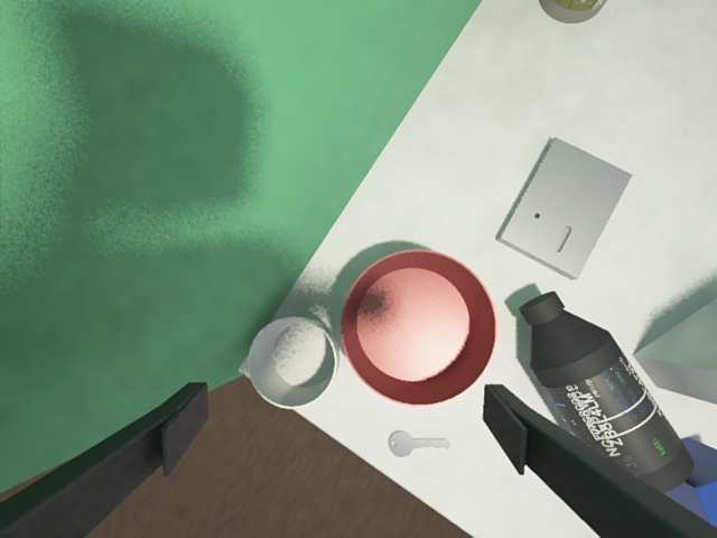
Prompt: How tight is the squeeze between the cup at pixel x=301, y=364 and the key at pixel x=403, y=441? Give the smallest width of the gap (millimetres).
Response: 69mm

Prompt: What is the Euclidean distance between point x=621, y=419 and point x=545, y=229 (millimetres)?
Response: 150mm

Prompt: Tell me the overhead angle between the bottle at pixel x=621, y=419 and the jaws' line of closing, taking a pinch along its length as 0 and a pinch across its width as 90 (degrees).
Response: 59 deg

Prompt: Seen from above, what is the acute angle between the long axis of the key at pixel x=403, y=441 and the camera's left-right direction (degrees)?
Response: 8 deg

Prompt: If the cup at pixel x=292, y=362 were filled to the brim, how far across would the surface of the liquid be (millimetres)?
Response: 64mm

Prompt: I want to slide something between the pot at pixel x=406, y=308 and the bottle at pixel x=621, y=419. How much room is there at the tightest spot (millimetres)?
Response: 27mm

